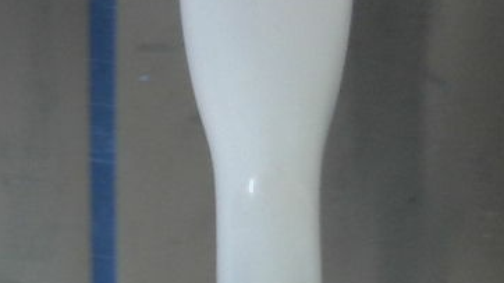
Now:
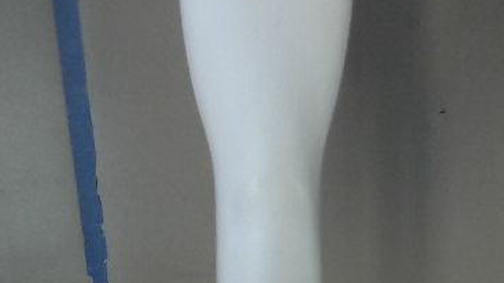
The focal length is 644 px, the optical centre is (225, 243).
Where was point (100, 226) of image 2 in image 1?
out of view
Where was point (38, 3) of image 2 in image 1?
out of view
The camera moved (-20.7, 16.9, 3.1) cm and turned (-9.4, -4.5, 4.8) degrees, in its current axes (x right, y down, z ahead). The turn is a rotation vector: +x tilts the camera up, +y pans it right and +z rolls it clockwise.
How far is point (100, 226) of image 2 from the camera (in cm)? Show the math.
In image 1: out of view, so can't triangulate
Estimated depth ≈ 28.4 cm
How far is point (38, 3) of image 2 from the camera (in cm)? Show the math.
In image 1: out of view, so can't triangulate
Estimated depth ≈ 25.2 cm
